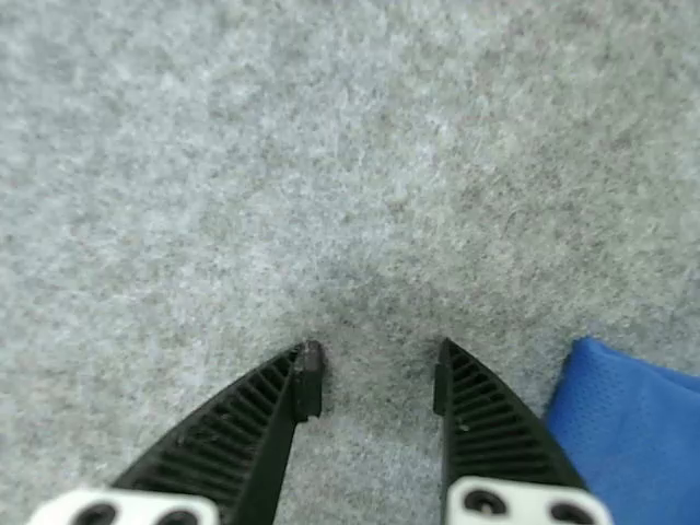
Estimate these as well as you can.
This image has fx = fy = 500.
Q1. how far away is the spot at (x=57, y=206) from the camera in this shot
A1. It's roughly 10.7 cm from the lens.

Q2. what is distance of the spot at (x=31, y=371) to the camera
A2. Roughly 11.5 cm.

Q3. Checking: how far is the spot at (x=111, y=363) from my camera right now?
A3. Somewhere near 11.6 cm.

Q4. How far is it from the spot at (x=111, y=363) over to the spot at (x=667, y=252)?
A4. roughly 13.1 cm

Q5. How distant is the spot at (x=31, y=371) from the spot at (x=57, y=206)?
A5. Estimated: 3.9 cm.

